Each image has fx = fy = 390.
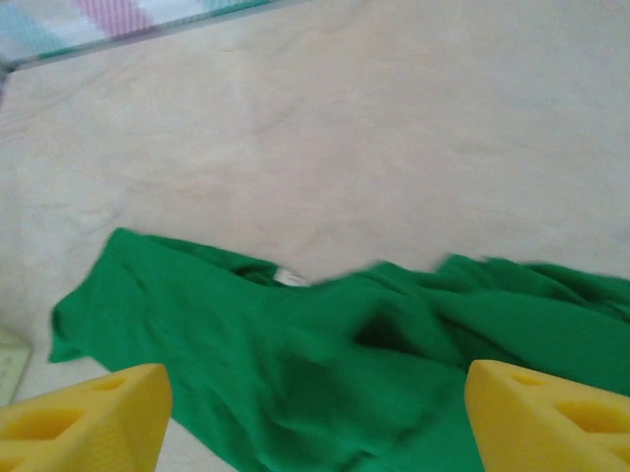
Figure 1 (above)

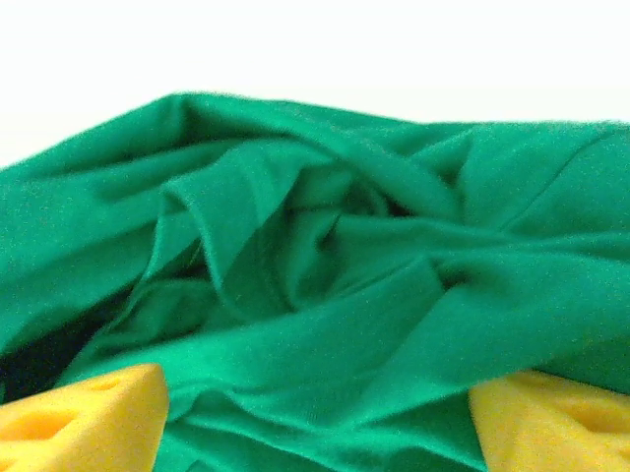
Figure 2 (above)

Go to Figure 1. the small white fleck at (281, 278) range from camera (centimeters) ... 32.8
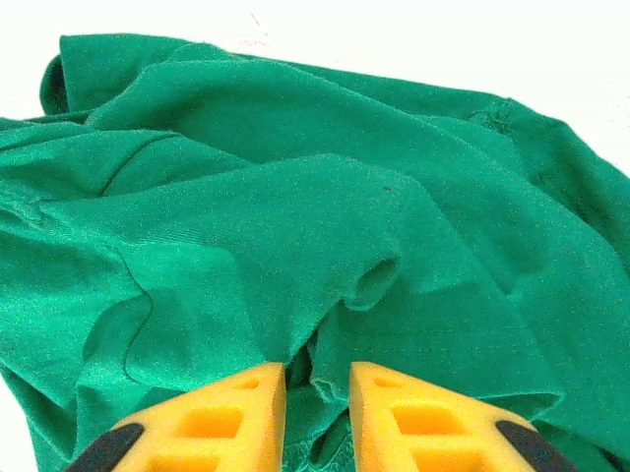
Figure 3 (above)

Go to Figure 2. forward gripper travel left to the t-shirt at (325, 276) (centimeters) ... 2.0
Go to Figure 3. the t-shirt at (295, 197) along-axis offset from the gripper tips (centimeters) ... 3.6
